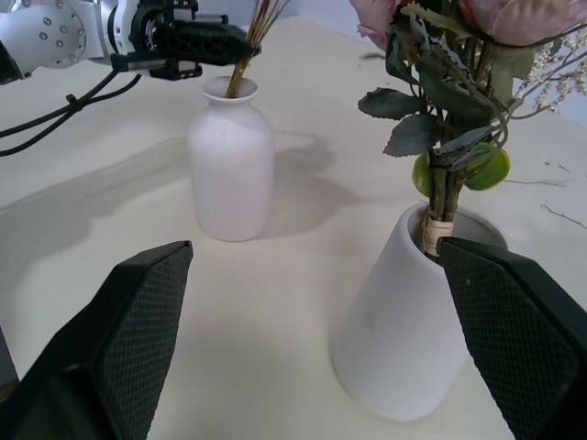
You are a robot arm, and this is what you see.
Input: Next: depth of the spot at (548, 179) minus depth of the spot at (150, 396).
(A) 72.2 cm
(B) 38.9 cm
Output: (B)
Input: Next: depth of the spot at (469, 165) minus depth of the spot at (460, 255).
(A) 5.0 cm
(B) 11.4 cm
(C) 7.5 cm
Output: (C)
Input: Next: depth of the spot at (472, 233) minus depth of the spot at (510, 254).
(A) 20.1 cm
(B) 11.3 cm
Output: (B)
Input: How far is the spot at (180, 74) from me, looking through this camera?
(A) 30.0 cm
(B) 18.5 cm
Output: (A)
